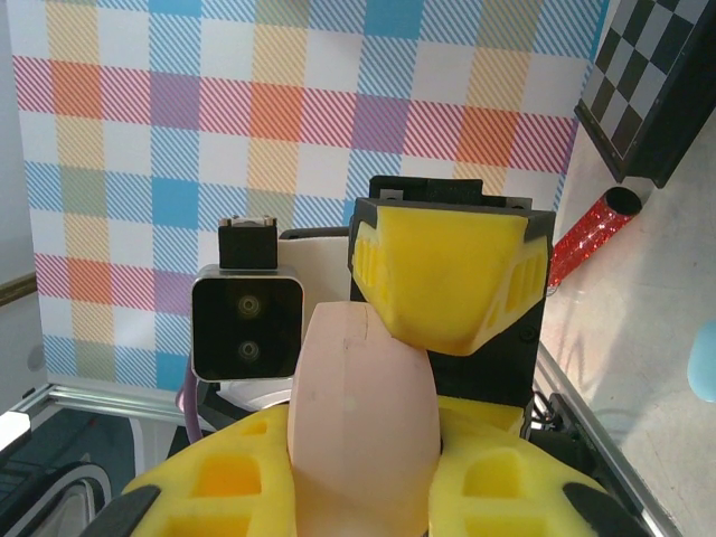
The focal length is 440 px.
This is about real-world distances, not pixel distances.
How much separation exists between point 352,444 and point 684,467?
1.341ft

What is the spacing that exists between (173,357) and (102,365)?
0.164 meters

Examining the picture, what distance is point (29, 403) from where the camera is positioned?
2.836 feet

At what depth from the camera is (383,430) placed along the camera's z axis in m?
0.075

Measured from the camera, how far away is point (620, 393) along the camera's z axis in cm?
45.1

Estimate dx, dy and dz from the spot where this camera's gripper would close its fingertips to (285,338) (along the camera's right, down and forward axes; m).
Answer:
(-0.027, -0.009, 0.075)

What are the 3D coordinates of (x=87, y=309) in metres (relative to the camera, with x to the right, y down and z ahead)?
(-0.531, 0.079, 0.875)

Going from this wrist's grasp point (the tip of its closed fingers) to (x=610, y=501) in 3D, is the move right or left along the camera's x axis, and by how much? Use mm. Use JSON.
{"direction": "right", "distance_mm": 33}

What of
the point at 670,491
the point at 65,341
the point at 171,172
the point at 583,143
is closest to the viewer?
the point at 670,491

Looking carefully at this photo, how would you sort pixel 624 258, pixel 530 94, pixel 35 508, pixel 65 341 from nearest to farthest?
pixel 624 258 → pixel 530 94 → pixel 65 341 → pixel 35 508

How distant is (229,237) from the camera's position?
169 mm

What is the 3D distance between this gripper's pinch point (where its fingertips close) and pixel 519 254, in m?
0.051

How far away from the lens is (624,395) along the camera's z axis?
44.5cm

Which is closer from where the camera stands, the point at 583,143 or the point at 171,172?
the point at 583,143

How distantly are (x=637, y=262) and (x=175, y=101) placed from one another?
718 millimetres

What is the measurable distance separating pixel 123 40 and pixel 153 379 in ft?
2.086

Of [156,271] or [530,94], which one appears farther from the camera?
[156,271]

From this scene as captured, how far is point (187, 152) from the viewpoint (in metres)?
0.763

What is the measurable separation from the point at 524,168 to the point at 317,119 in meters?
0.351

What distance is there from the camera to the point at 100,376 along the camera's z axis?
919mm

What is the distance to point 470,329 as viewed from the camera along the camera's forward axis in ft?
0.277

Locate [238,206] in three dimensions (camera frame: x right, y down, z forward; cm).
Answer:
(-20.2, -11.3, 78.2)

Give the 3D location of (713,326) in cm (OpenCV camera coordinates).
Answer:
(25.8, 4.0, 31.1)

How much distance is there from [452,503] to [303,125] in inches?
28.70

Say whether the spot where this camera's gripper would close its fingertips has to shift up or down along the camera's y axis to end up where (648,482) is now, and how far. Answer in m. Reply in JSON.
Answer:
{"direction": "down", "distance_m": 0.157}

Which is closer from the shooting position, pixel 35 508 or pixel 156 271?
pixel 156 271

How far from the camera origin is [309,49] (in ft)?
2.293
